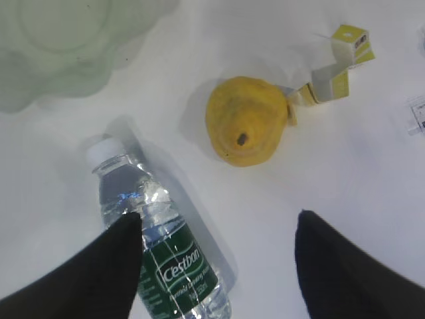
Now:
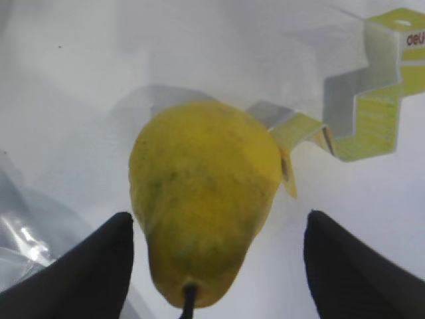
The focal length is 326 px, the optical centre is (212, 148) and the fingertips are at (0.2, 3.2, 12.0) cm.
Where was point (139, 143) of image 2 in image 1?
[210, 99]
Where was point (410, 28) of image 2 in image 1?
[353, 38]
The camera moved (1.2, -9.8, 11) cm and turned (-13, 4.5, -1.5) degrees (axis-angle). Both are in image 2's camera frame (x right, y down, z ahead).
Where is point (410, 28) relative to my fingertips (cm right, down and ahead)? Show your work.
Same point in image 1: (353, 38)
Lens distortion: small
Corrected for the turn = (353, 38) rotated by (13, -4.5, 1.5) degrees = (341, -44)
Parallax in y = -44 - 28 = -72 px
Pixels from centre = -44 - 148 = -192 px
Depth = (focal length × move down - pixels from centre × move ahead) / parallax = (326 × (-9.8) - (-192) × 11) / (-72) = (-3194.8 - (-2112)) / (-72) = -1082.8 / (-72) = 15.0 cm
Right of the camera = (x - centre x) × depth / focal length = (410 - 212) × 15.0 / 326 = 9.1 cm
Down from the camera = (y - centre y) × depth / focal length = (28 - 148) × 15.0 / 326 = -5.5 cm
Offset = (right, down, depth) - fingertips = (9.1, -5.5, 15.0) - (0.2, 3.2, 12.0) = (8.9, -8.7, 3.0) cm
Is that point where the fingertips would close? no
